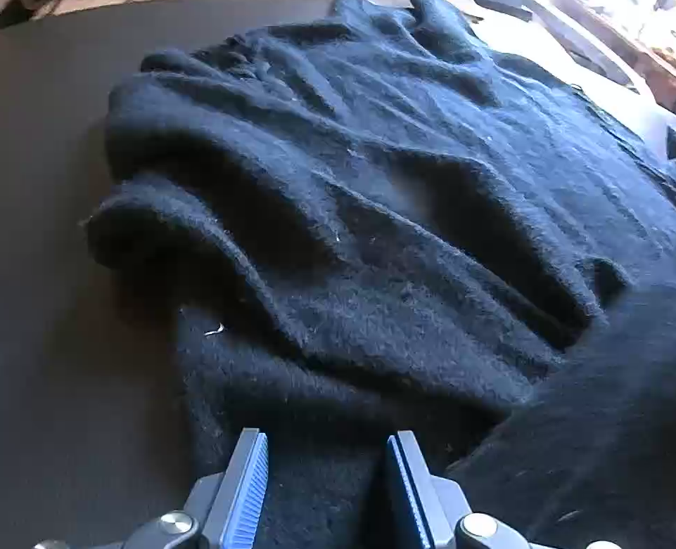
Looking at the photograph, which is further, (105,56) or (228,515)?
(105,56)

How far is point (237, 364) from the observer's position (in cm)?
11.4

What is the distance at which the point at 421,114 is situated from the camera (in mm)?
215

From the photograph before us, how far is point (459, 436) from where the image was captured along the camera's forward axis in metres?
0.12

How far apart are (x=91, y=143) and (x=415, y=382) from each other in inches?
7.47

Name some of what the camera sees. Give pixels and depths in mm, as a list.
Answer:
- black sweater (406, 188): 172 mm

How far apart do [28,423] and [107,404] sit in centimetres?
2.9

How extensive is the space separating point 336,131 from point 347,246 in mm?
64

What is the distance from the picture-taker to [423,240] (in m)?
0.15

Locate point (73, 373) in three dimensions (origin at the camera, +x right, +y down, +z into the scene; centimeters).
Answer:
(-8.6, 3.0, 11.9)

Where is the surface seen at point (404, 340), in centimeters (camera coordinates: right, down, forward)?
(1.9, 1.9, 12.5)

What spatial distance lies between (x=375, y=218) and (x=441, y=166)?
1.81 inches

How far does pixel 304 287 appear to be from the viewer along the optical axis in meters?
0.13

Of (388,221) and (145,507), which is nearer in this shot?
(145,507)

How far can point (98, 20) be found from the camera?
291 millimetres

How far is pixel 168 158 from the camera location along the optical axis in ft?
0.47

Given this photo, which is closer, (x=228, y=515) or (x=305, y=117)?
(x=228, y=515)

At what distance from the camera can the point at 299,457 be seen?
11.0cm
